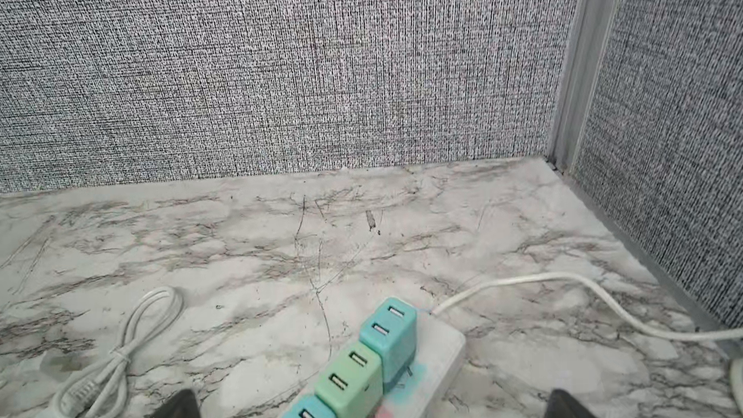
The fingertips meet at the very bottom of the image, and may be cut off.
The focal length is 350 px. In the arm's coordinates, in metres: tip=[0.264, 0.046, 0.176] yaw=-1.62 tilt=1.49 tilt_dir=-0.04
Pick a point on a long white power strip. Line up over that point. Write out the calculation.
Long white power strip: at (437, 360)
Spot straight below the gripper: below the picture
Gap right in the picture ≈ 0.033 m
Gap up in the picture ≈ 0.119 m
Picture right, in the arm's axes = (cos(yaw), sin(yaw)) = (cos(-1.62), sin(-1.62)) = (-0.049, -0.999)
Picture up, in the arm's axes = (-sin(yaw), cos(yaw)) = (0.999, -0.049)
Move = gap right × picture right + gap up × picture up = 0.033 × (-0.049, -0.999) + 0.119 × (0.999, -0.049) = (0.117, -0.039) m
Goal = tip + move = (0.264, 0.046) + (0.117, -0.039) = (0.381, 0.007) m
Length of the move = √(0.117² + (-0.039)²) = 0.123 m
Lined up before moving (within 0.02 m)? 0.123 ≥ 0.02, so no
